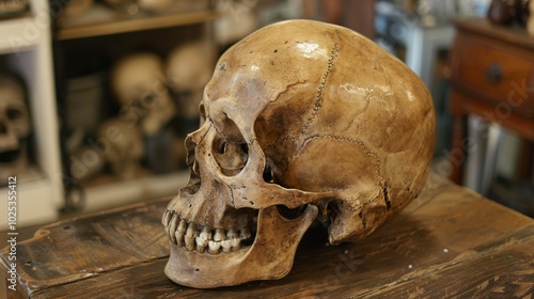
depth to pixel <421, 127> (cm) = 84.9
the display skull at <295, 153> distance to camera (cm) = 82.0
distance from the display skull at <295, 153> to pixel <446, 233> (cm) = 15.4
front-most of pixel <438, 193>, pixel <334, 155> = pixel <334, 155>
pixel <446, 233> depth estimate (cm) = 90.7
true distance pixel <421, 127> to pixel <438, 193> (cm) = 14.1
